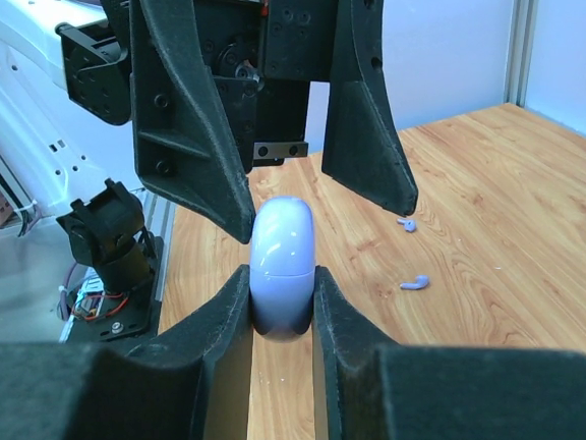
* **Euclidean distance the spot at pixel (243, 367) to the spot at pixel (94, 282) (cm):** 54.8
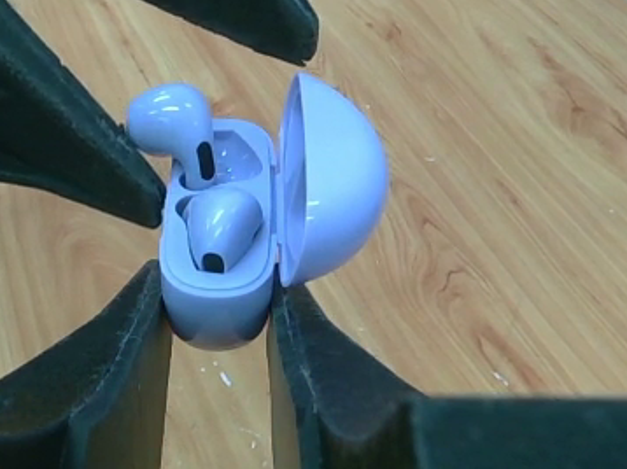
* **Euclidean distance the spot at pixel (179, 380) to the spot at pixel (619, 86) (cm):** 42.5
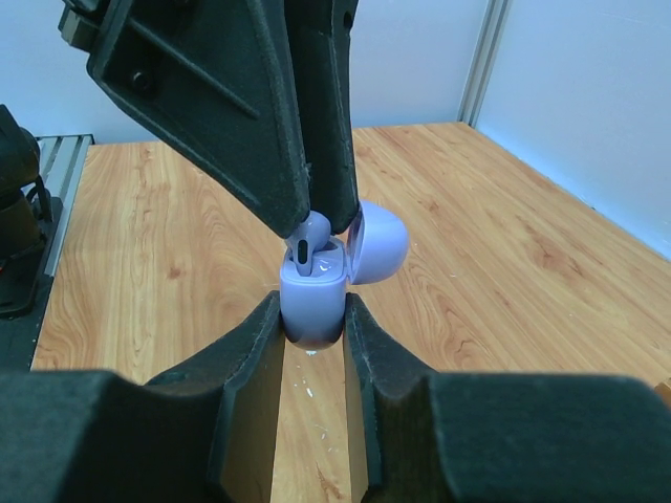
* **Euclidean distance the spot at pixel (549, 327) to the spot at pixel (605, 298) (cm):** 9.8
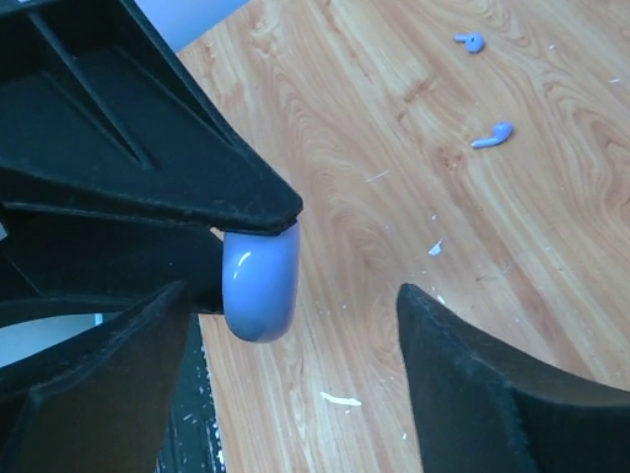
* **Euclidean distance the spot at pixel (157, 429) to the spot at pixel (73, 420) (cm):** 4.6
